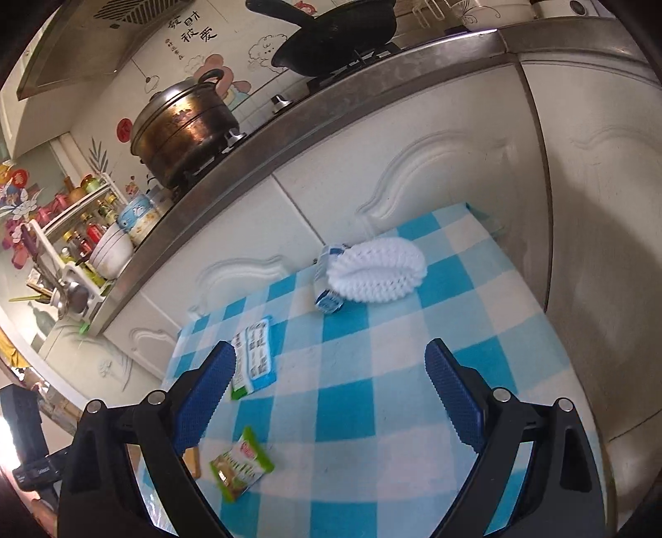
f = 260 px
Which object lies further away from the lens, the surface at [292, 254] or the surface at [390, 445]? Tell me briefly. -> The surface at [292, 254], it's more distant.
Could you estimate how far the surface at [437, 414] is from the camera? Tell me briefly. -> Close to 15.7 cm.
Q: distance between the surface at [498, 165] and the surface at [394, 210]? Tell me briefly. -> About 18.8 cm apart.
what is distance of the surface at [484, 266] to the camera
Tell me briefly. -> I'd estimate 22.5 cm.
From the camera's point of view, is the surface at [394, 210] more than 60 cm away? -> no
Calculate the distance from the surface at [437, 414] to the surface at [484, 266]. Tell me briefly. -> I'd say 15.0 cm.
